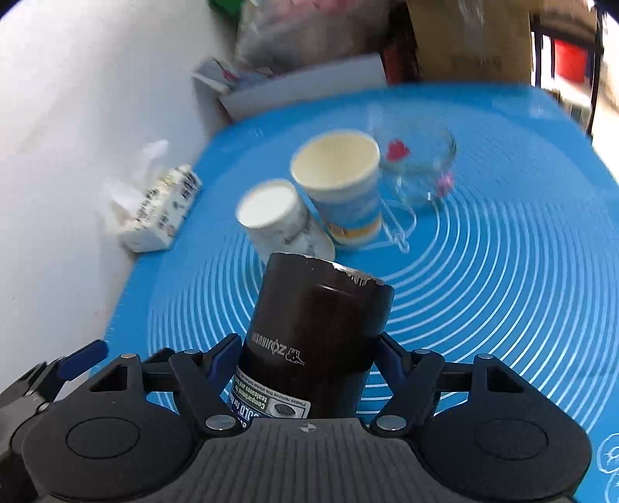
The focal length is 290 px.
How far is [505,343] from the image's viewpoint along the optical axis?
170mm

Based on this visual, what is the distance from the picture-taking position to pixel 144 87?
0.381 meters

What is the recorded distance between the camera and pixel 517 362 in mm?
159

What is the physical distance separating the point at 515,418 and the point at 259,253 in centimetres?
22.7

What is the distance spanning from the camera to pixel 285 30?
434 mm

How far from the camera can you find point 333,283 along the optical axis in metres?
0.101

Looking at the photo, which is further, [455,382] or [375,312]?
[375,312]

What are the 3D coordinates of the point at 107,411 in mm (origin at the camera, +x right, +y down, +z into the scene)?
(-49, 34, 51)

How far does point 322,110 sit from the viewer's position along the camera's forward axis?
45.6 cm

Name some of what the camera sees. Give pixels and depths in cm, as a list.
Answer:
- dark cup [315, 333]: 10.0 cm
- blue mat [503, 271]: 19.9 cm

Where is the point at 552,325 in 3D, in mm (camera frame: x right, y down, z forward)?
(186, 41, 160)

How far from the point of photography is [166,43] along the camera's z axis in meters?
0.398

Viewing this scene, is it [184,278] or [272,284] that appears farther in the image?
[184,278]

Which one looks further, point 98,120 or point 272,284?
point 98,120

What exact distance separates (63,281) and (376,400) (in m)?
0.403

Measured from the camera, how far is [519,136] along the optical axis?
0.274m

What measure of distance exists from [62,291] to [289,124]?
0.453 meters

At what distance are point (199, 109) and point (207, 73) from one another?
0.085m
